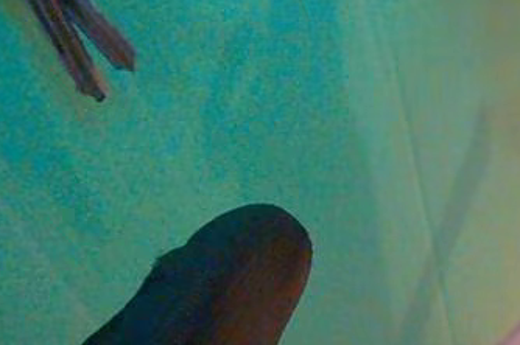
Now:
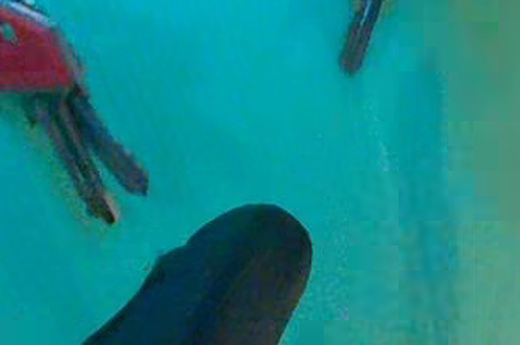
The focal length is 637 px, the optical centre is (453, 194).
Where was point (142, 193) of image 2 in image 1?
[129, 69]
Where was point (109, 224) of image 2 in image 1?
[99, 101]
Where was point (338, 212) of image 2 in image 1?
[326, 101]
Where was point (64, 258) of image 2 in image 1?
[56, 133]
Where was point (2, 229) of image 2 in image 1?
out of view
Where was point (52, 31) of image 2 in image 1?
out of view
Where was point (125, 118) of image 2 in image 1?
out of view
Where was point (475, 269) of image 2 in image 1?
[466, 169]
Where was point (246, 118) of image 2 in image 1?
out of view
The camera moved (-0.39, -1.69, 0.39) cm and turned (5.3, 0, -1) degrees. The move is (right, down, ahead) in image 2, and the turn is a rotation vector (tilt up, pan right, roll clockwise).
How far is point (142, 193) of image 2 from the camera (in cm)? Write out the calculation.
In image 1: (129, 69)
Lens distortion: small
Without the rotation = (129, 69) rotated by (-5.3, 0, 1) degrees = (135, 124)
Disparity in y = 124 - 193 = -69 px
Pixels from centre = 124 - 194 = -70 px
Depth = (focal length · move down - pixels from centre · move ahead) / disparity = (637 · (-1.69) - (-70) · 0.39) / (-69) = (-1076.53 - (-27.3)) / (-69) = -1049.23 / (-69) = 15.2 cm
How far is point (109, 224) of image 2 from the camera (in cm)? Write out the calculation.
In image 1: (99, 101)
Lens distortion: small
Without the rotation = (99, 101) rotated by (-5.3, 0, 1) degrees = (104, 154)
Disparity in y = 154 - 224 = -70 px
Pixels from centre = 154 - 194 = -40 px
Depth = (focal length · move down - pixels from centre · move ahead) / disparity = (637 · (-1.69) - (-40) · 0.39) / (-70) = (-1076.53 - (-15.6)) / (-70) = -1060.93 / (-70) = 15.2 cm
